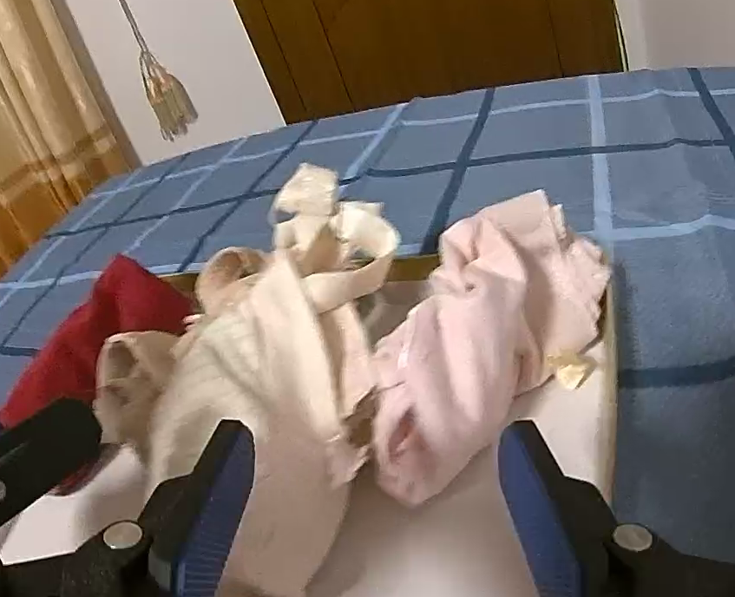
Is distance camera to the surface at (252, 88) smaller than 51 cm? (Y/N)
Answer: N.
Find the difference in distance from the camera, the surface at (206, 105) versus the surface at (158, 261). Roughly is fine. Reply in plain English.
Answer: It's 85 cm farther away.
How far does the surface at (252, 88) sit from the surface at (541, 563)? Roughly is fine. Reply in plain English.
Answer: It's about 135 cm.
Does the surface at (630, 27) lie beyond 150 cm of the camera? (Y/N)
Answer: N.
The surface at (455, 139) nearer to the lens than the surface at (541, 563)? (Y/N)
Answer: N.
